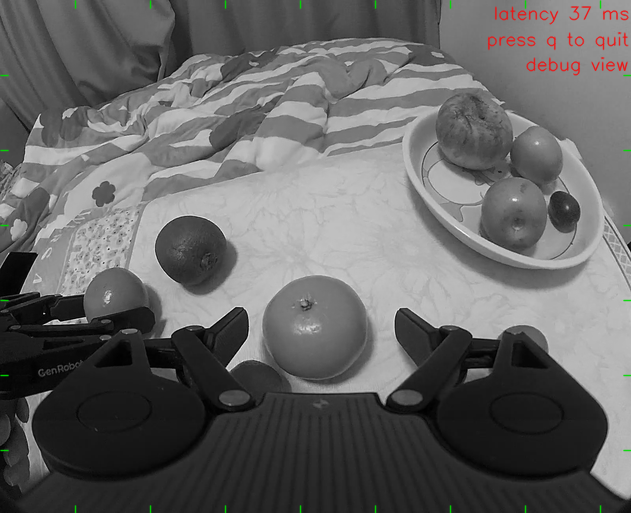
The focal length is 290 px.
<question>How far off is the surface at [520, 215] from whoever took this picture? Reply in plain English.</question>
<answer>The camera is separated from the surface at [520, 215] by 15.9 centimetres.</answer>
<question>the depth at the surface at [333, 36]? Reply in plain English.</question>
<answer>Along the camera's viewing axis, the surface at [333, 36] is 109.3 centimetres out.</answer>
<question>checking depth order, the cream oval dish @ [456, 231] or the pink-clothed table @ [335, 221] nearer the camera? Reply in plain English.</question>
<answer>Of the cream oval dish @ [456, 231] and the pink-clothed table @ [335, 221], nearest the camera position is the cream oval dish.</answer>
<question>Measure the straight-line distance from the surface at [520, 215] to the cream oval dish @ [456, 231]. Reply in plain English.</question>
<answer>Going straight from the surface at [520, 215] to the cream oval dish @ [456, 231] covers 4.7 centimetres.</answer>
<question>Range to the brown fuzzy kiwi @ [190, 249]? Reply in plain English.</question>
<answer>From where the picture was taken, the brown fuzzy kiwi @ [190, 249] is about 19.0 centimetres away.</answer>
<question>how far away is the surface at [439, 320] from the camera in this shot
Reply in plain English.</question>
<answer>Along the camera's viewing axis, the surface at [439, 320] is 17.7 centimetres out.</answer>
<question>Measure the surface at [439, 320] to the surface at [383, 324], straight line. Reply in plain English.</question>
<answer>Straight-line distance, the surface at [439, 320] to the surface at [383, 324]: 3.7 centimetres.</answer>
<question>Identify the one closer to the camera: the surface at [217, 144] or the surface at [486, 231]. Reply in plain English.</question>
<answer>For the surface at [217, 144] versus the surface at [486, 231], closer to the camera is the surface at [486, 231].</answer>
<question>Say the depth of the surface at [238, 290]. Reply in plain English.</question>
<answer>The depth of the surface at [238, 290] is 20.6 centimetres.</answer>
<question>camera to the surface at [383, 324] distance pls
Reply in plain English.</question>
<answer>Measured from the camera, the surface at [383, 324] is 18.1 centimetres away.</answer>
